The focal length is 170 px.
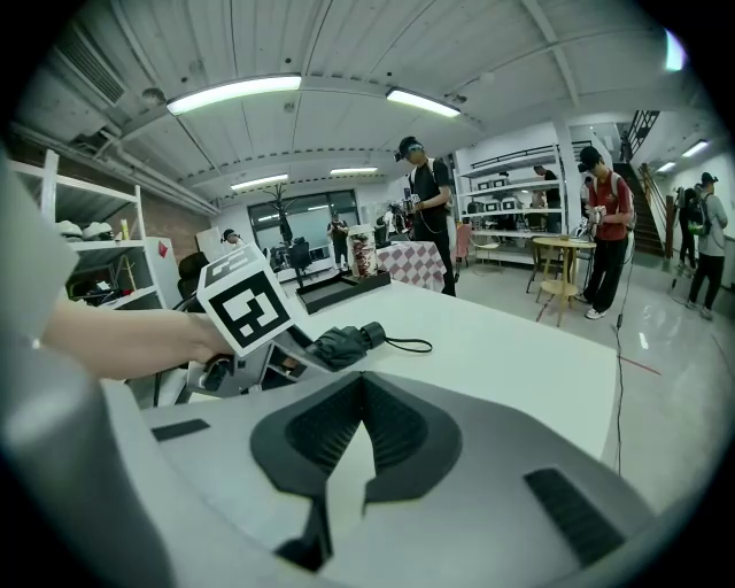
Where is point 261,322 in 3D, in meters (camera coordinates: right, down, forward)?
(-0.088, 0.027, 0.132)

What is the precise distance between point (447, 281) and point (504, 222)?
3.022 metres

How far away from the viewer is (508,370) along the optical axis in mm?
177

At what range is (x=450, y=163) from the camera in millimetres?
5497

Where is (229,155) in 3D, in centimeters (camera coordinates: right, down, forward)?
(-239.4, -234.1, 208.0)

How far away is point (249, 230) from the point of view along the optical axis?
14.072ft

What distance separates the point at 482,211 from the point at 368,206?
3.283 meters

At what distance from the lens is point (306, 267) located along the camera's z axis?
4834mm

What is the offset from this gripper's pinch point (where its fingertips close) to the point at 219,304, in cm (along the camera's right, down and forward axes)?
(-10.8, -4.1, 0.6)

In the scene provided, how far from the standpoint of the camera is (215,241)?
306.9 centimetres

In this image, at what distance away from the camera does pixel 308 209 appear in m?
4.687

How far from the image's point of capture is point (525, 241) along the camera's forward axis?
2.952m

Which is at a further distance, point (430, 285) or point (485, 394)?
point (430, 285)

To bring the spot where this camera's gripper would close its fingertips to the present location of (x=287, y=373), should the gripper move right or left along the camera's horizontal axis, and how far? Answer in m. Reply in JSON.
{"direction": "left", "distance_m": 0.080}

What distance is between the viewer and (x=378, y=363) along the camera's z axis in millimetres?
252

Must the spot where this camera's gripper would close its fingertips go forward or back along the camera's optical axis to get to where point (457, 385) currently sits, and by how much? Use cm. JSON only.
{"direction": "forward", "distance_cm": 7.8}

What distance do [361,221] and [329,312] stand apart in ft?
17.500

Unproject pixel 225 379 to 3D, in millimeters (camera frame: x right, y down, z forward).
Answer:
(-144, 92, 137)

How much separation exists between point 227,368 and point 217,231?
177.58 inches

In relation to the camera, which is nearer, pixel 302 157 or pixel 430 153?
pixel 302 157

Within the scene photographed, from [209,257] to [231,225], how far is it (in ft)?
4.891

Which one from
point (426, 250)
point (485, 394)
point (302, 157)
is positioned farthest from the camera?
point (302, 157)

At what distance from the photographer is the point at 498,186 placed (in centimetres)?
237.4

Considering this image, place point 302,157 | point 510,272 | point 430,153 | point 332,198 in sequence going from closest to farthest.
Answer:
point 510,272 < point 302,157 < point 430,153 < point 332,198

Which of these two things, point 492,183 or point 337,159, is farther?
point 337,159

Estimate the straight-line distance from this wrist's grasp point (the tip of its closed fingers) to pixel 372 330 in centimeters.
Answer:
16.6

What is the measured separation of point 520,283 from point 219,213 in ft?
22.343
